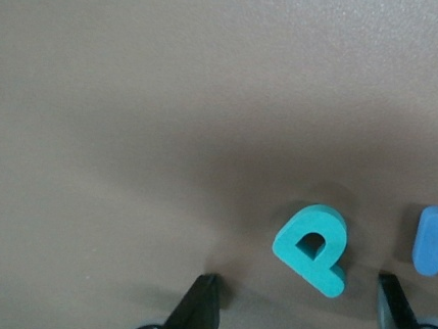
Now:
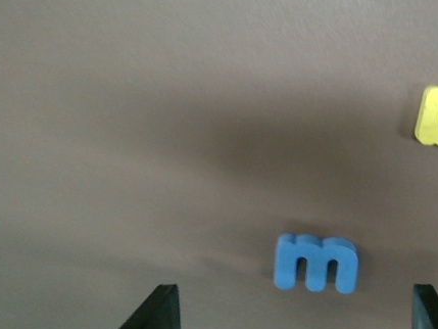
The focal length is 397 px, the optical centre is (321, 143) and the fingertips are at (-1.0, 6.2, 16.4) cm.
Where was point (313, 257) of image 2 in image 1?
out of view
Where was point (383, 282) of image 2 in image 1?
out of view
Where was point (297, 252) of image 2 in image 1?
out of view
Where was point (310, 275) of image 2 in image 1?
out of view
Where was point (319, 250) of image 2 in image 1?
out of view
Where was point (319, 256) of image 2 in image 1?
out of view
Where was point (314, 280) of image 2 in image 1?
out of view
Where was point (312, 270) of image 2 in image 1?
out of view
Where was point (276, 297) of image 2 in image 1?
[415, 284]
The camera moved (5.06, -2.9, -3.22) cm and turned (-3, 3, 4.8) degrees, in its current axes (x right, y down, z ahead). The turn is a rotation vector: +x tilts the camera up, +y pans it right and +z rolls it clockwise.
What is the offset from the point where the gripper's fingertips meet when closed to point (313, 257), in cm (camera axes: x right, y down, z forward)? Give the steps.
Match in image 1: out of view, so can't triangulate
Depth by eye ≈ 17.5 cm
Right of the camera = (x - centre x) × depth / focal length = (313 - 321) × 17.5 / 397 = -0.4 cm
Down from the camera = (y - centre y) × depth / focal length = (257 - 143) × 17.5 / 397 = 5.0 cm
From the fingertips = (right, down, depth) - fingertips = (-0.4, 5.0, 17.5) - (-1.0, 6.2, 16.4) = (0.6, -1.2, 1.1) cm
Between the fingers? maybe
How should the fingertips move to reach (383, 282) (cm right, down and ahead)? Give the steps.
Match in image 1: out of view, so can't triangulate
Depth by eye ≈ 18.7 cm
Right of the camera = (x - centre x) × depth / focal length = (383 - 321) × 18.7 / 397 = 2.9 cm
Down from the camera = (y - centre y) × depth / focal length = (282 - 143) × 18.7 / 397 = 6.5 cm
From the fingertips = (right, down, depth) - fingertips = (2.9, 6.5, 18.7) - (-1.0, 6.2, 16.4) = (3.9, 0.3, 2.3) cm
Between the fingers? no
